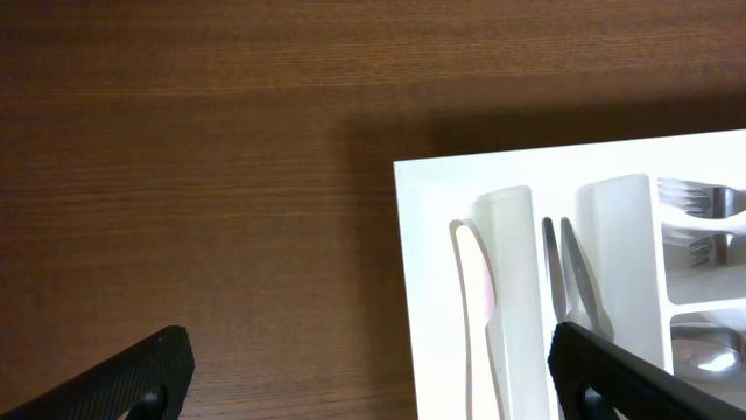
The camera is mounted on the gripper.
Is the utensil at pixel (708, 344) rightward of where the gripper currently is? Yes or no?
Yes.
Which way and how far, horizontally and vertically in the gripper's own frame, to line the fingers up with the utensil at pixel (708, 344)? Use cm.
Right by 26.2 centimeters and down by 15.1 centimeters.
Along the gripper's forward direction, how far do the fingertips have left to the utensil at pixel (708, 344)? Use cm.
14.7 centimeters.
